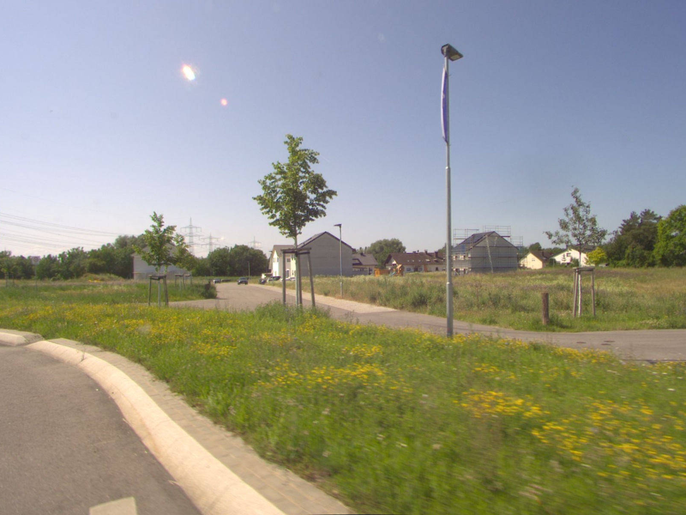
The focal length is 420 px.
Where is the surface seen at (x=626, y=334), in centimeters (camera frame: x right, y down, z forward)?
(773, 200, 1119)

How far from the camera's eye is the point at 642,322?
41.0 feet

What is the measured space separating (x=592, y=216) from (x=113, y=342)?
14740 millimetres

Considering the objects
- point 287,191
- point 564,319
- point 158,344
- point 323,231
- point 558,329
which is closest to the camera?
point 158,344

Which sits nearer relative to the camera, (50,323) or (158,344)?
(158,344)

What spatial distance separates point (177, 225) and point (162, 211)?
0.95 metres

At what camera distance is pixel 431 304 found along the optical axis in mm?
18233

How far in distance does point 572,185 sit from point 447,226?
764cm

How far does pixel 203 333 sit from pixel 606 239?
43.5 ft

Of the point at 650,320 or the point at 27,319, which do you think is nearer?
the point at 27,319

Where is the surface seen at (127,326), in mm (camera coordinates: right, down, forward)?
(-4136, 1280, 8207)

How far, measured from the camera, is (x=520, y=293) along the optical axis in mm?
22129

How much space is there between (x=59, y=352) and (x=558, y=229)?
14576 millimetres

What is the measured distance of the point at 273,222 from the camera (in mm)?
10263

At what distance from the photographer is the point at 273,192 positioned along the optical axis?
34.6ft

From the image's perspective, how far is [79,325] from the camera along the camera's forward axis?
9.11 m

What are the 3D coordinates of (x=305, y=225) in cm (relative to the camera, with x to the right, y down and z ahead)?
(-92, -78, 1058)

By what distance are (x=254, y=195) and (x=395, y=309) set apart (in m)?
11.7

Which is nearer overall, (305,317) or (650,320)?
(305,317)

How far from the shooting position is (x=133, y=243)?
57.7 feet

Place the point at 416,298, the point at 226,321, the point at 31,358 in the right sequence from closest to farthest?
1. the point at 31,358
2. the point at 226,321
3. the point at 416,298

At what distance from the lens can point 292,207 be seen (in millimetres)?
9916

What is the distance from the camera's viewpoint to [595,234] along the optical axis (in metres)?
13.6
